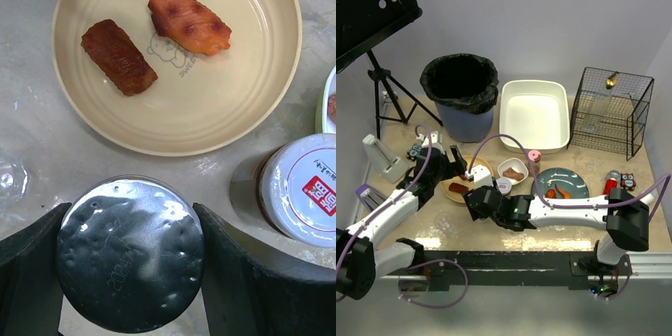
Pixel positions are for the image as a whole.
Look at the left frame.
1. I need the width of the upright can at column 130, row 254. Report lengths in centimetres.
Approximately 5.2 cm.
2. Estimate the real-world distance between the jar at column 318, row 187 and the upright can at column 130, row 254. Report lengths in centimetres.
Around 11.2 cm.
